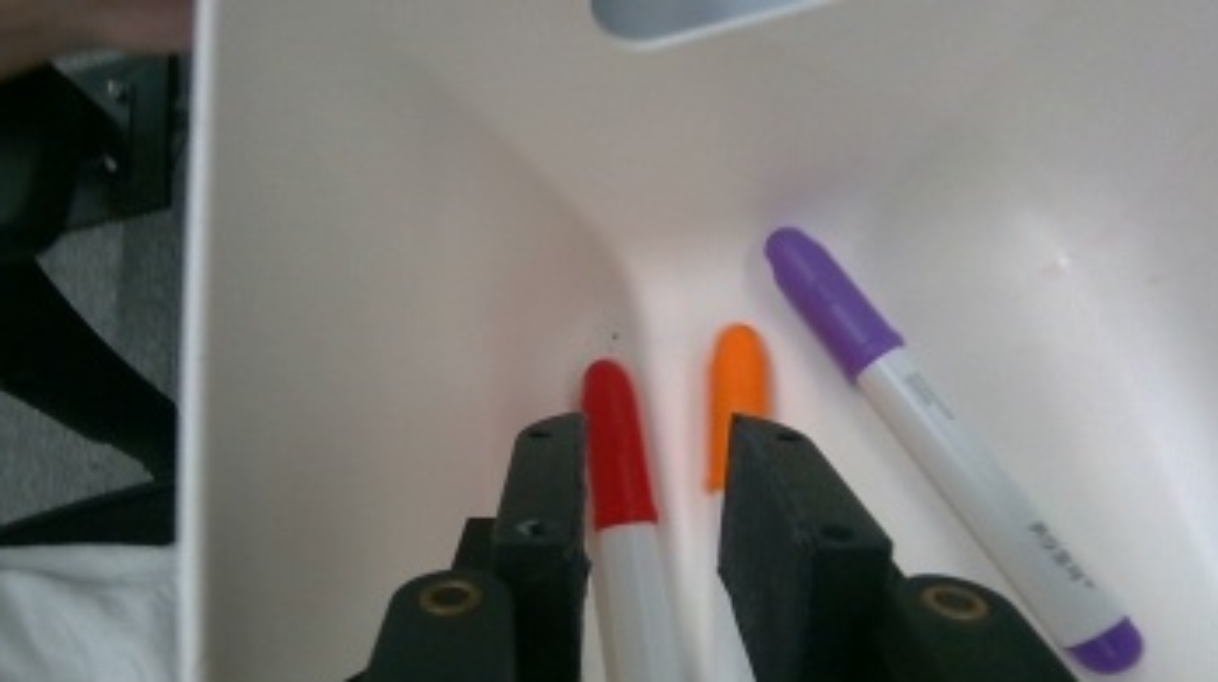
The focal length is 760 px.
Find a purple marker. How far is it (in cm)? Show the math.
Pixel: (943, 463)
Edge pixels: (771, 235), (1123, 670)
Apparent span = sqrt((1123 - 771)^2 + (670 - 235)^2) = 560 px
True span ≈ 13.5 cm
Distance from the camera = focal length * true span / apparent span = 760 * 13.5 / 560 = 18.3 cm
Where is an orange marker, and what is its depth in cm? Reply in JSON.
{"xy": [736, 375], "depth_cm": 20.4}
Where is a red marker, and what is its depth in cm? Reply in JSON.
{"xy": [621, 473], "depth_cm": 19.7}
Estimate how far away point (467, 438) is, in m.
0.144
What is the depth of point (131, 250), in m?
1.145
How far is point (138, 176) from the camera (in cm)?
115.6
